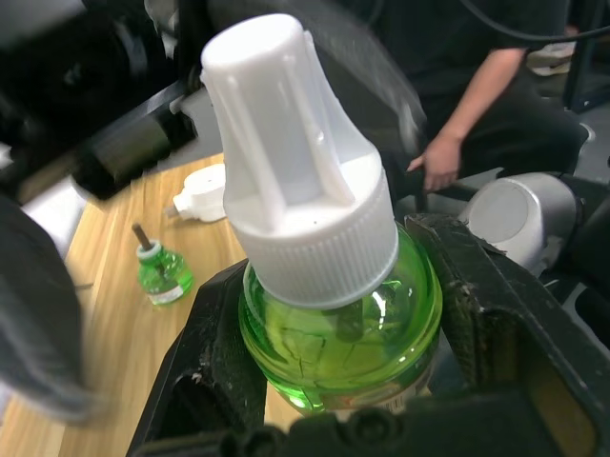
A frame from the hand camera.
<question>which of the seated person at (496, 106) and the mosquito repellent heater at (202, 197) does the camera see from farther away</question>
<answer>Looks like the seated person.</answer>
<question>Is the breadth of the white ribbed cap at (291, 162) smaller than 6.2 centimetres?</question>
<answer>yes</answer>
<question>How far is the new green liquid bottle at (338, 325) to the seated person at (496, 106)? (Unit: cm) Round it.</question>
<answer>98 centimetres or so.</answer>
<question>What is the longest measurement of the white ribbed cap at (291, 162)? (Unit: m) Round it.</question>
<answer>Looks like 0.05 metres.</answer>
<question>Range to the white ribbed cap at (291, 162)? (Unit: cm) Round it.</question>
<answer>I'd estimate 6 centimetres.</answer>
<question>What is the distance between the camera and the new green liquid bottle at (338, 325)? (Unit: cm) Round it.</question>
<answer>7 centimetres from the camera.</answer>
